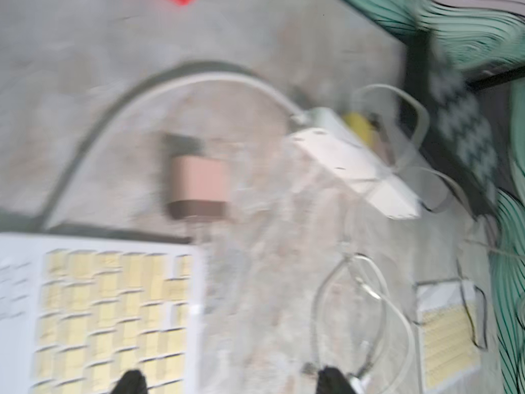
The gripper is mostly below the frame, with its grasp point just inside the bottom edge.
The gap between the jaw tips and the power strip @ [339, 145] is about 297 millimeters.
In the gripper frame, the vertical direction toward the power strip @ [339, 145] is down.
